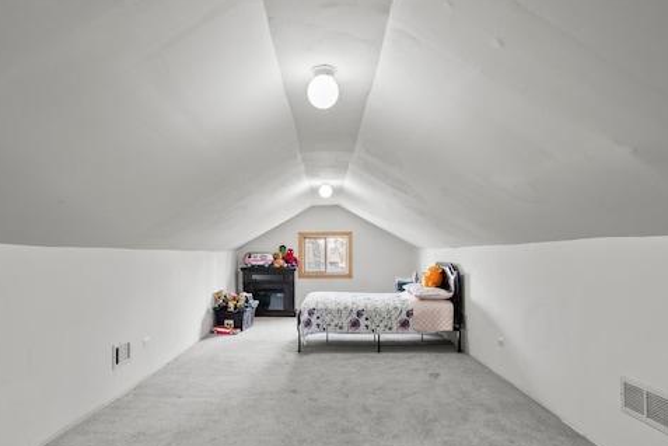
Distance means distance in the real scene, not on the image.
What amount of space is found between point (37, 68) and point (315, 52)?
1299 millimetres

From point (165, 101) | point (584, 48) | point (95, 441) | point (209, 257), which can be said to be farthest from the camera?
point (209, 257)

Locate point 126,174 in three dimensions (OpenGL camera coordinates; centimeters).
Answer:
(-111, 26, -243)

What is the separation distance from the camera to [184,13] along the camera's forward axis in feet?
5.29

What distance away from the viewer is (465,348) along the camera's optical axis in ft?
18.1

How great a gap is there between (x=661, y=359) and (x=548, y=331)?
1203 millimetres

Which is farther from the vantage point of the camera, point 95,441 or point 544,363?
point 544,363

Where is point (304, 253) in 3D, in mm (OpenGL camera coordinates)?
(-580, -598, -8799)

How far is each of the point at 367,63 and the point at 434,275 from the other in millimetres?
4201

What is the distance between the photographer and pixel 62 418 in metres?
2.95

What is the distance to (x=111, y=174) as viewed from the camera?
231 centimetres

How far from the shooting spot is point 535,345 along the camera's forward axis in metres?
3.73

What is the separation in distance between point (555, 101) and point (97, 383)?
3569mm

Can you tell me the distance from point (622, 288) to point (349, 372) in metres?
2.67

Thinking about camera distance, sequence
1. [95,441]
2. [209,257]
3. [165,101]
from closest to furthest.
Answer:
[165,101], [95,441], [209,257]

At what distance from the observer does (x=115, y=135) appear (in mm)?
1998

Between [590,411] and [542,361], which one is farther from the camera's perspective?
[542,361]

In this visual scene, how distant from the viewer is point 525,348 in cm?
391

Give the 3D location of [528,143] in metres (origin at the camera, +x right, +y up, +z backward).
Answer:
(0.92, 0.37, -2.18)

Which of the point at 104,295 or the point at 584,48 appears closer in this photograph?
the point at 584,48

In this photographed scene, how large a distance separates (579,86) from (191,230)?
12.5ft

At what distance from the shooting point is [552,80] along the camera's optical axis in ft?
5.49

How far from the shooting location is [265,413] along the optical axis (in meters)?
3.33
